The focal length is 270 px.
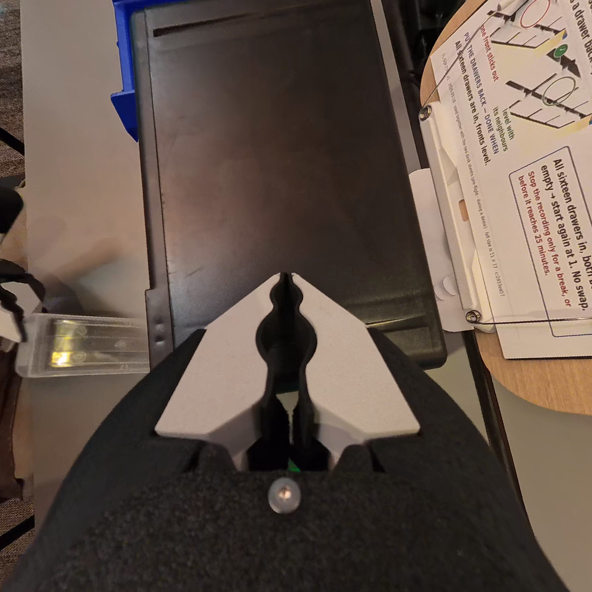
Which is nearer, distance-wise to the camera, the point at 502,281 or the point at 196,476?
the point at 196,476

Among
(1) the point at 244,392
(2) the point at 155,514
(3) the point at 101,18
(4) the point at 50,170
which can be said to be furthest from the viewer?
(3) the point at 101,18

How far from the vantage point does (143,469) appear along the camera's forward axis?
5.5 cm

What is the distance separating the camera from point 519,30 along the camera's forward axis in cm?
21.5

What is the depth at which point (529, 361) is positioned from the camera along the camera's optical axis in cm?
21.5

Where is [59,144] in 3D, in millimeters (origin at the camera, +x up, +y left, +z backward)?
(228, 361, -418)

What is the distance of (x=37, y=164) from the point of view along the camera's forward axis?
413mm

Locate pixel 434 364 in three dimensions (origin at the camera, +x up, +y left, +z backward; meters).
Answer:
(-0.038, -0.075, -0.149)

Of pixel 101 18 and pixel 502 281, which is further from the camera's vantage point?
pixel 101 18

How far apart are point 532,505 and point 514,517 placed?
416 mm

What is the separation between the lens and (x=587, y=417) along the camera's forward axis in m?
0.335

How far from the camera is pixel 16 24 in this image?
1.270m

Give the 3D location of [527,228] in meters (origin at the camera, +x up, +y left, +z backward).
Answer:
(0.049, -0.172, -0.211)

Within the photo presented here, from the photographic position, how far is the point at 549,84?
0.662 feet

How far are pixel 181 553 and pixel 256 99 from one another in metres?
0.210

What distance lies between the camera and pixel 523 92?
8.41 inches

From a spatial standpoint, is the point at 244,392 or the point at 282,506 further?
the point at 244,392

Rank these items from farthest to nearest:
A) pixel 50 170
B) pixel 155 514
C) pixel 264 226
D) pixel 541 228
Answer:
pixel 50 170 > pixel 541 228 > pixel 264 226 > pixel 155 514

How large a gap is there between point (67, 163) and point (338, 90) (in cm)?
44.5

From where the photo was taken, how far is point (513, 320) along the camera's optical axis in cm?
21.8

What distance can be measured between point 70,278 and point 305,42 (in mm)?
406

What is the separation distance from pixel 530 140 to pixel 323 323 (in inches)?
9.13

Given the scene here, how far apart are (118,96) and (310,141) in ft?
0.926
